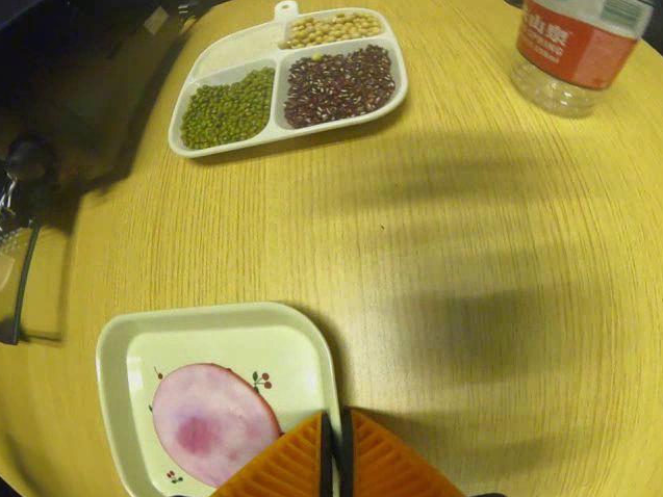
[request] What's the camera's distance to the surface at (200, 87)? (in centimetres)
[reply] 20.4 cm
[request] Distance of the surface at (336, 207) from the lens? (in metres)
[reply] 0.161 m
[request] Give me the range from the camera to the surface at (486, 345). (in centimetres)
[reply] 12.4 cm
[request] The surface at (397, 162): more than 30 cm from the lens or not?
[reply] no
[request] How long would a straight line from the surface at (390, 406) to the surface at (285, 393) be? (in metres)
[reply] 0.047 m
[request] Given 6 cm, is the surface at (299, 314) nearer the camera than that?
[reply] no
